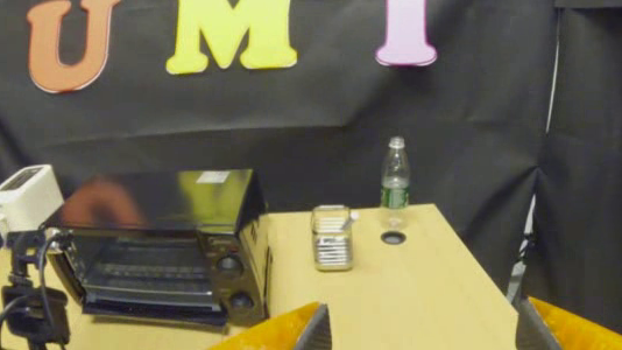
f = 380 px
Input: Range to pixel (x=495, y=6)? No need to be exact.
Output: Seen from the camera, pixel (x=495, y=6) lies at a depth of 89 centimetres.
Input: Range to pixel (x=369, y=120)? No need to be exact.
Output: Seen from the camera, pixel (x=369, y=120) lies at a depth of 102 centimetres.
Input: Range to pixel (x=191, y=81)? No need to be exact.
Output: Seen from the camera, pixel (x=191, y=81) lies at a depth of 97 centimetres.
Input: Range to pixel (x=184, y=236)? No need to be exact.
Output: Seen from the camera, pixel (x=184, y=236) lies at a depth of 49 centimetres.
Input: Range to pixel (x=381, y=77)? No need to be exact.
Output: Seen from the camera, pixel (x=381, y=77) lies at a depth of 98 centimetres.
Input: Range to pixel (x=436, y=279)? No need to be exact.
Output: Seen from the camera, pixel (x=436, y=279) lies at a depth of 62 centimetres.
